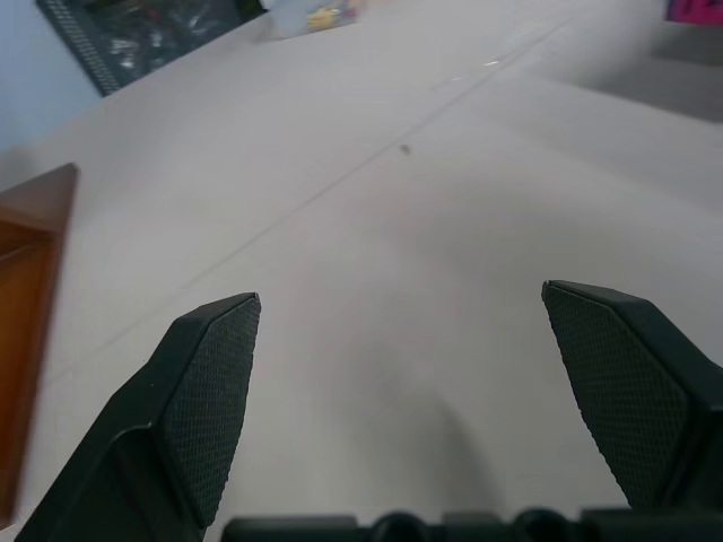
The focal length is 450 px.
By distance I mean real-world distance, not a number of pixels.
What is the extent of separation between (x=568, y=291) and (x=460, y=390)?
0.062 meters

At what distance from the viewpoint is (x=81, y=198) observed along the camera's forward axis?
0.315m

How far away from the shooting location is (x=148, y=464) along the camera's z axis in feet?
0.200

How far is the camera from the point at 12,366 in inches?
8.01

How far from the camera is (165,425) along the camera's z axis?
0.060 meters

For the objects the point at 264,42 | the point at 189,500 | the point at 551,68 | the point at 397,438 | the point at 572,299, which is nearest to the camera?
the point at 189,500

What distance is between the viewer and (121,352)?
0.200 m

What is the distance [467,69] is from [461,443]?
256 millimetres

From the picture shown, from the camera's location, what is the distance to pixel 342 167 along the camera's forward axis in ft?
0.834

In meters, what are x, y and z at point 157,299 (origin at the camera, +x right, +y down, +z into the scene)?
(-0.100, 0.013, 0.217)

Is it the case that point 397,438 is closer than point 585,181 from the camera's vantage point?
Yes

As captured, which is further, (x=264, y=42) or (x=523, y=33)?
(x=264, y=42)

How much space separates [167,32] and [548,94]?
2.565 feet

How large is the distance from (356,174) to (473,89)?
0.102 m

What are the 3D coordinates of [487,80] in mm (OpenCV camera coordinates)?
(81, -124, 283)

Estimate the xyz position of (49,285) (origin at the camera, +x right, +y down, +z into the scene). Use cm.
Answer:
(-17.3, 0.7, 24.3)

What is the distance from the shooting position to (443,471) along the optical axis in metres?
0.130

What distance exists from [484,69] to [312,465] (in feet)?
0.884

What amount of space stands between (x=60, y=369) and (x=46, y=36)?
1.903ft

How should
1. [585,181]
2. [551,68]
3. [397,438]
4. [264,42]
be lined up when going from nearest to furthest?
[397,438], [585,181], [551,68], [264,42]

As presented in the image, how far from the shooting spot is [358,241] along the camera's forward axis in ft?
0.688

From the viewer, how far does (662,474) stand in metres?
0.065

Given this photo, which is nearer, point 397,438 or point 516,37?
point 397,438
